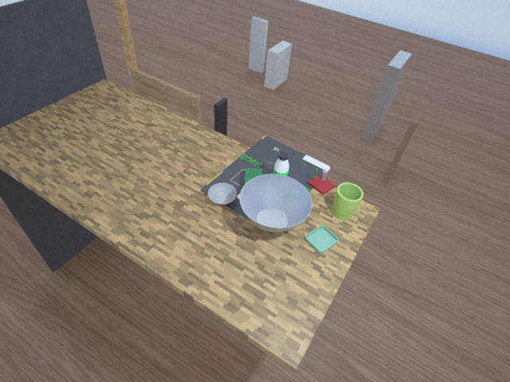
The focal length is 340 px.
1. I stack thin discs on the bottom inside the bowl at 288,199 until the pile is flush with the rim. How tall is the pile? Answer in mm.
96 millimetres
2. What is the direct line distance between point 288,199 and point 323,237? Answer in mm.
164 millimetres
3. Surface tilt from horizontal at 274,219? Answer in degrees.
0°
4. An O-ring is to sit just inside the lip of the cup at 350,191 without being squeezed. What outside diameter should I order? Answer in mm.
70 millimetres
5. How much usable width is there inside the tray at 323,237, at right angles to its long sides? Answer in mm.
68 millimetres
